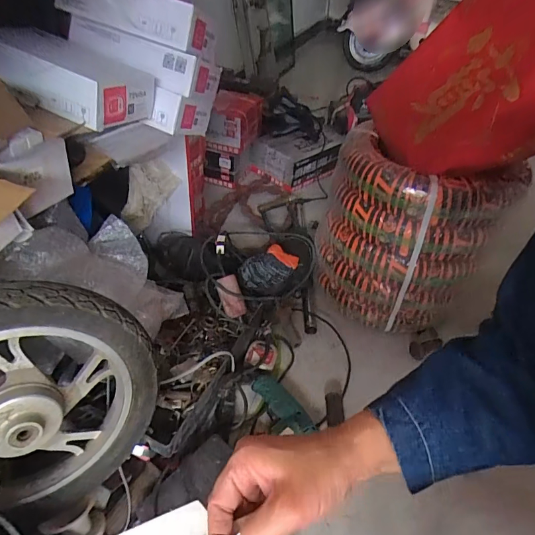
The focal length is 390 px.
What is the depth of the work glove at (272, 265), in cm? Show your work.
Edges: (280, 245), (243, 287)
True size ≈ 12.9 cm
Size in the image = √((280 - 243)² + (287 - 245)²) = 56 px
Depth = focal length · true size / size in the image = 390 · 12.9 / 56 = 89.8 cm
